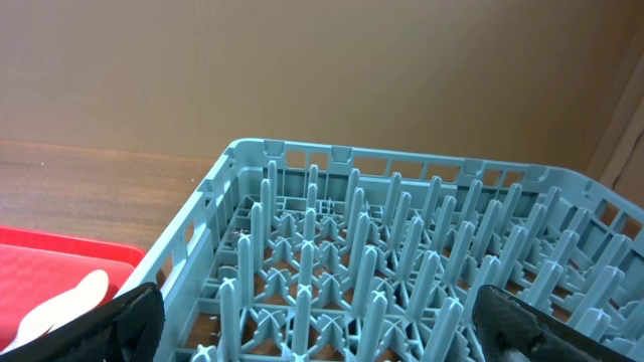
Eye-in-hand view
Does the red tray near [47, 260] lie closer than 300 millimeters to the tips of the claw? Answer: no
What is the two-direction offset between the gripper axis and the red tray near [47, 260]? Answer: left 289 millimeters; down 149 millimeters
